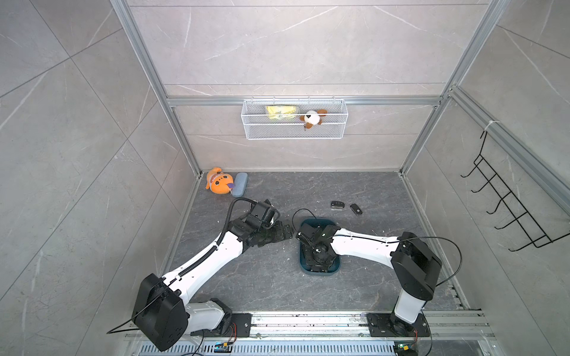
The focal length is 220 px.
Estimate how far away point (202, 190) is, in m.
1.155
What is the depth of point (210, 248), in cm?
50.8
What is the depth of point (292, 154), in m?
1.185
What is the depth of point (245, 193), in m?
1.132
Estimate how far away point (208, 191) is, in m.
1.126
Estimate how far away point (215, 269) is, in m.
0.497
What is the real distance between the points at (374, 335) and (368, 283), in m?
0.171
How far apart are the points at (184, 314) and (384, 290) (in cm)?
71.4
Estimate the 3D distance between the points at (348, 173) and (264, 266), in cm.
68.0
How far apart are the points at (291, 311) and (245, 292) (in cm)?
18.8
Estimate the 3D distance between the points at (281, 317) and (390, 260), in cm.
50.3
